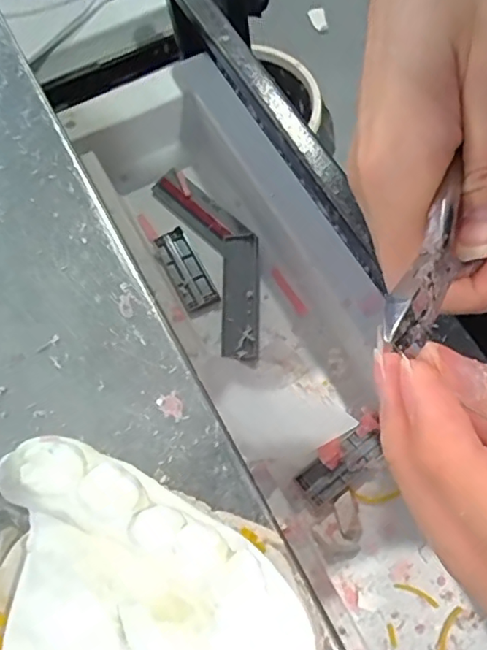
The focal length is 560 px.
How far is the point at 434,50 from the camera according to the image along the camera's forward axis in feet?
0.52

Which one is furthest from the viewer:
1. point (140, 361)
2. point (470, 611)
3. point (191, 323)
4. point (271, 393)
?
point (191, 323)

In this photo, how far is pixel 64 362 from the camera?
0.16 metres

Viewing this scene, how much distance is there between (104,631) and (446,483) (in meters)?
0.07

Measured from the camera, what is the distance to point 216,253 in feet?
1.22

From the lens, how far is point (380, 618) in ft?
0.89

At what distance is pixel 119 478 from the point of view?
4.03 inches

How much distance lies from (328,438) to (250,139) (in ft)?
0.68

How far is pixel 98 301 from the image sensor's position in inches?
6.62

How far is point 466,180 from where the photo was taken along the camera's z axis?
172mm

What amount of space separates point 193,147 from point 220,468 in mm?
329

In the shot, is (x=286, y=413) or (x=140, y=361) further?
(x=286, y=413)

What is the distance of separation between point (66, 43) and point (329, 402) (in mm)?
328

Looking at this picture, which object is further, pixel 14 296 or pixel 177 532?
pixel 14 296

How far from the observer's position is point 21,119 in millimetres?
204

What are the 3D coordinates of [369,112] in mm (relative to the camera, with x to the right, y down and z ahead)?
(39, -65, 177)

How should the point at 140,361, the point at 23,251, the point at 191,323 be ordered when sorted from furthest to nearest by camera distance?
the point at 191,323 → the point at 23,251 → the point at 140,361

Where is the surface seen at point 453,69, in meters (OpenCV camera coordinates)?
(0.059, -0.071, 0.161)

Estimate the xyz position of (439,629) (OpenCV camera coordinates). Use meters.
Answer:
(0.098, 0.153, 0.266)

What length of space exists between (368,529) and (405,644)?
0.06 metres

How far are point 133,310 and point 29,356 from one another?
31mm

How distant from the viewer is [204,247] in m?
0.38

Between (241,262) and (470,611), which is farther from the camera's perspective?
(241,262)
